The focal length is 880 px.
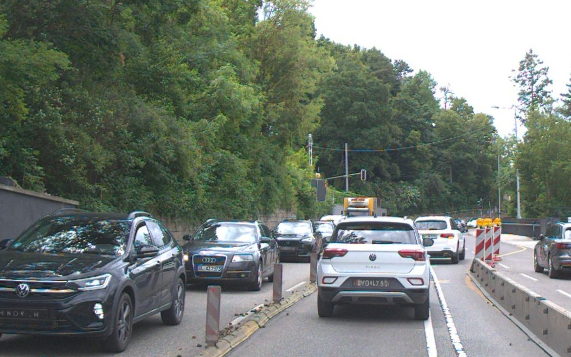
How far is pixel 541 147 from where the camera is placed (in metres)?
59.2

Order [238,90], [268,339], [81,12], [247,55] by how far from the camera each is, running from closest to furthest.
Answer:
[268,339] < [81,12] < [238,90] < [247,55]

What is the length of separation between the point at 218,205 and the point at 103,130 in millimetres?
10414

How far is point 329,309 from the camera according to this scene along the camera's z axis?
43.1 ft

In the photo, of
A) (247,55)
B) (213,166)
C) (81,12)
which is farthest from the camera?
(247,55)

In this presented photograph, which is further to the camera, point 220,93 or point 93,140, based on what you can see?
point 220,93

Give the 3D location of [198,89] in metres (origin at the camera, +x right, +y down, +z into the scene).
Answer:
(-3.70, -3.58, 37.88)

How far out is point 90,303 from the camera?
9.65m

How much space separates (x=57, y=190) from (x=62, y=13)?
542 cm

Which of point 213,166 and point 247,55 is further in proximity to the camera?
point 247,55

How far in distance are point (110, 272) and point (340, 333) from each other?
3.51 meters

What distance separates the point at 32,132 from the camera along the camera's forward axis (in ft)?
70.8

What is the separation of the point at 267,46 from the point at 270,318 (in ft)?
115

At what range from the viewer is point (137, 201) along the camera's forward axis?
23411mm

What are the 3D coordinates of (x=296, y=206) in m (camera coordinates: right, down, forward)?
(0.77, 1.86, 60.50)

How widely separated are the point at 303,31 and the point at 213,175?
19.3 m

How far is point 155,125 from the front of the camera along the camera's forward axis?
78.4ft

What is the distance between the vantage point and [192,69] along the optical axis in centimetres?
3944

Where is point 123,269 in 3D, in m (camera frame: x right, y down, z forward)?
(-1.83, 0.99, 10.03)

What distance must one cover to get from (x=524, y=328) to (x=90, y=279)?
6.19 meters

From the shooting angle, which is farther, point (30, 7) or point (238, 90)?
point (238, 90)

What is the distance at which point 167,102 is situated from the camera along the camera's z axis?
3039cm

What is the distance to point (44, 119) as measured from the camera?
2087 cm
